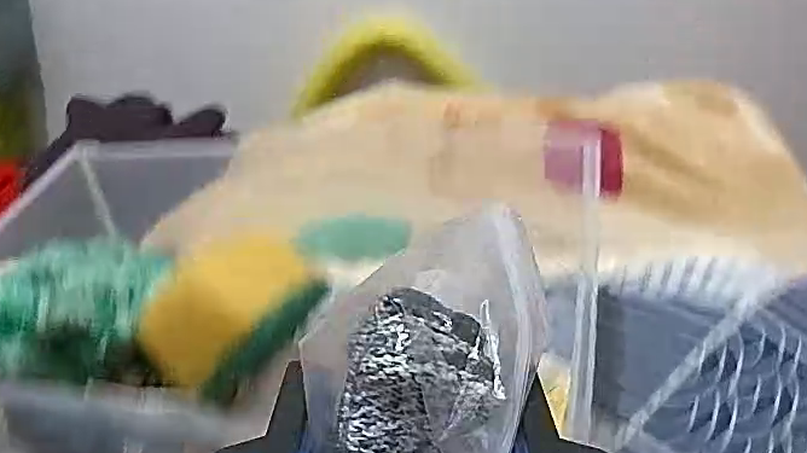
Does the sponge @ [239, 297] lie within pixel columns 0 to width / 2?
yes
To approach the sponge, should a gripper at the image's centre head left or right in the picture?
left
